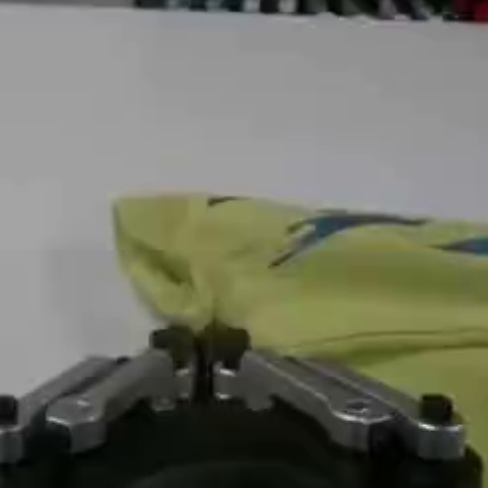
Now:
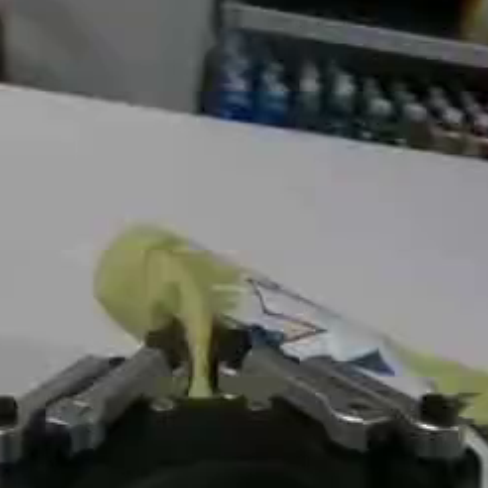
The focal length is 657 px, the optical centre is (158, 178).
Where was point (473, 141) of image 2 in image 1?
hidden
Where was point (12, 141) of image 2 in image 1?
out of view
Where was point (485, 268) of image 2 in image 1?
[337, 103]
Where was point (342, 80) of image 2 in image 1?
out of view
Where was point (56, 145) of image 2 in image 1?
out of view
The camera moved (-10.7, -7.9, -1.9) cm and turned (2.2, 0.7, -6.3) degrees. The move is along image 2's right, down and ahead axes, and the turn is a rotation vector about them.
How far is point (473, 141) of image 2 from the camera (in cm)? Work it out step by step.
Match in image 1: hidden, so can't triangulate
Estimated depth ≈ 132.0 cm
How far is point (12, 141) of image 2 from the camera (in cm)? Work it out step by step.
Match in image 1: out of view, so can't triangulate
Estimated depth ≈ 51.2 cm
